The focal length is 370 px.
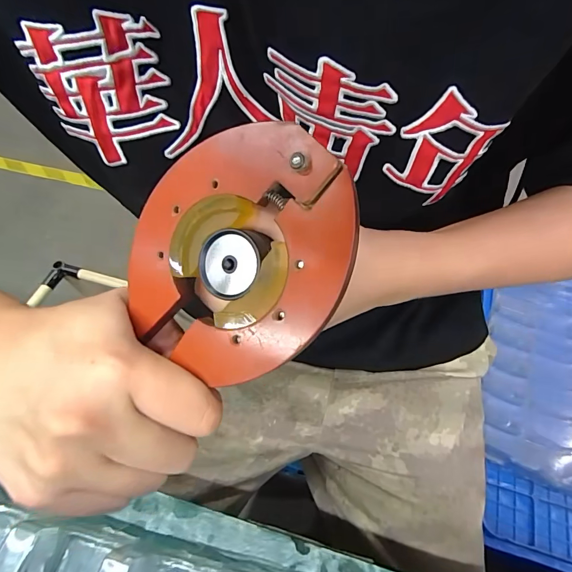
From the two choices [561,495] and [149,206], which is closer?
[149,206]

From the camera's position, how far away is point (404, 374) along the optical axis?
0.362 m

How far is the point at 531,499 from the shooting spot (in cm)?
55.9

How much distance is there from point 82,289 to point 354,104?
1.080 metres

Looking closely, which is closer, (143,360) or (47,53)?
(143,360)

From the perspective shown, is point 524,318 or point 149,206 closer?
point 149,206

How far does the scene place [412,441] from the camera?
0.361 m

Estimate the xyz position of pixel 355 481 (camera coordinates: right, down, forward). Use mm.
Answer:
(73, 199, 379)

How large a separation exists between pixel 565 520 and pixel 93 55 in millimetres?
784

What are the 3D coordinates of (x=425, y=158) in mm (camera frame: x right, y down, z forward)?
(83, -76, 214)

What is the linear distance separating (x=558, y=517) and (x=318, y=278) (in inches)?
26.17

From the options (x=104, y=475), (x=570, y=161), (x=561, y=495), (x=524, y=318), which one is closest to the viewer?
(x=104, y=475)

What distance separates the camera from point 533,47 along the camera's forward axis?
17.9 centimetres

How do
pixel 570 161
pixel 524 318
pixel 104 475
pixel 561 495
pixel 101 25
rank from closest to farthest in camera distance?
pixel 104 475 < pixel 101 25 < pixel 570 161 < pixel 561 495 < pixel 524 318

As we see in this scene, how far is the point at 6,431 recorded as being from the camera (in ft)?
0.515

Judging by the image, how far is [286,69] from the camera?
0.652ft

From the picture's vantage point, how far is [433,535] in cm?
34.5

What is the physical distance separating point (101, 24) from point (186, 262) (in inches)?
5.02

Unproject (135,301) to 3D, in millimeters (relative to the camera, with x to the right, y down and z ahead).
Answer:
(-72, 7, 183)

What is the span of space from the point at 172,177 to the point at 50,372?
9.6 centimetres

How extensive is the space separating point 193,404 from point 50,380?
0.056 m

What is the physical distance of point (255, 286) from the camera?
0.534 ft

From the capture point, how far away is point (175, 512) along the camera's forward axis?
25.0cm
